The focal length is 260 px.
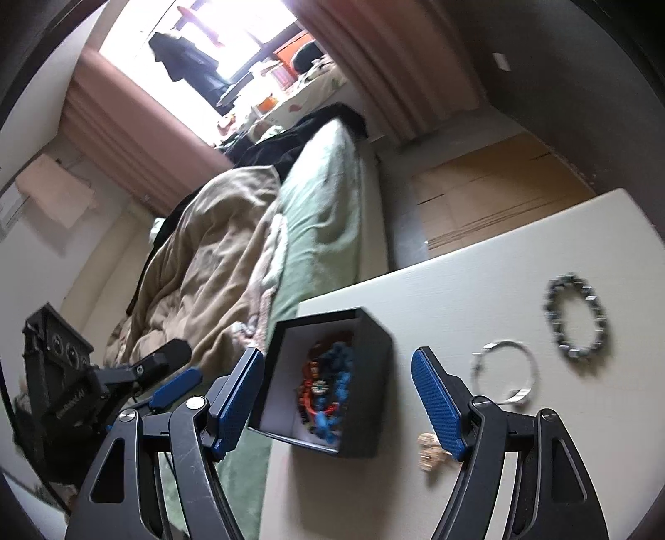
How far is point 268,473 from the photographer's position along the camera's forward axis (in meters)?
0.22

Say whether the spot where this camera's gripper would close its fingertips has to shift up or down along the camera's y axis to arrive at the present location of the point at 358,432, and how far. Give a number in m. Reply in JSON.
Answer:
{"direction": "down", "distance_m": 0.070}

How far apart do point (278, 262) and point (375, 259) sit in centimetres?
32.4

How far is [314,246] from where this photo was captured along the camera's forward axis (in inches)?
18.52

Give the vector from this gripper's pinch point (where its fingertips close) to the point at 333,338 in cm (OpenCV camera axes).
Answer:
(-0.4, 1.3, 11.2)

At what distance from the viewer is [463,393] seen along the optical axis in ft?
0.26

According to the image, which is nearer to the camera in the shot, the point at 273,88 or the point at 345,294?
the point at 345,294

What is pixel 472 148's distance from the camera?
96.5 cm

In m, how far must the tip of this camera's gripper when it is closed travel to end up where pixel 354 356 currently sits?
0.05

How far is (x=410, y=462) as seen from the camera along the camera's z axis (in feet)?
0.52

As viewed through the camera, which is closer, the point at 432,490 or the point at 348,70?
the point at 432,490

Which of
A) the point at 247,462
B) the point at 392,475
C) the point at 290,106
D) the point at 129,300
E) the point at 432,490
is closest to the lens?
the point at 432,490

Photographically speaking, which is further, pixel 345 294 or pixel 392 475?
pixel 345 294

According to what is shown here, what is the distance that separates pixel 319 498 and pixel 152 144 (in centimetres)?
215.1

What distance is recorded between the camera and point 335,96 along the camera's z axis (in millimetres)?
1197

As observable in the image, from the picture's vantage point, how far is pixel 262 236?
51.3cm

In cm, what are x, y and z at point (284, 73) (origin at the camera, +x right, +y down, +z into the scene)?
(-43.9, -181.5, 159.4)

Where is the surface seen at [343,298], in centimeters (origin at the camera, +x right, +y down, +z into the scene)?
(1.0, 1.5, 30.4)

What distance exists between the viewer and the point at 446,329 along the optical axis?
0.20 meters

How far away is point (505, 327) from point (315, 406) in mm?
172

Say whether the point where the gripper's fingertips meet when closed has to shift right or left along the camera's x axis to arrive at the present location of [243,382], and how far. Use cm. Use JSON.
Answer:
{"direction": "left", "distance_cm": 3.7}

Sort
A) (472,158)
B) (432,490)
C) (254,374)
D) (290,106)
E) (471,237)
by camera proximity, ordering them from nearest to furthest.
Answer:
(254,374)
(432,490)
(471,237)
(472,158)
(290,106)

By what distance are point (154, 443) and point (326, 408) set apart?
0.519 ft

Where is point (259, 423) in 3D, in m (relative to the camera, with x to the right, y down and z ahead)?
(-0.071, 0.129, 0.207)

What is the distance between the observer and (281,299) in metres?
0.40

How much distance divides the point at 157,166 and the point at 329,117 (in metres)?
1.47

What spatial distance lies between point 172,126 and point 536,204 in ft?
6.76
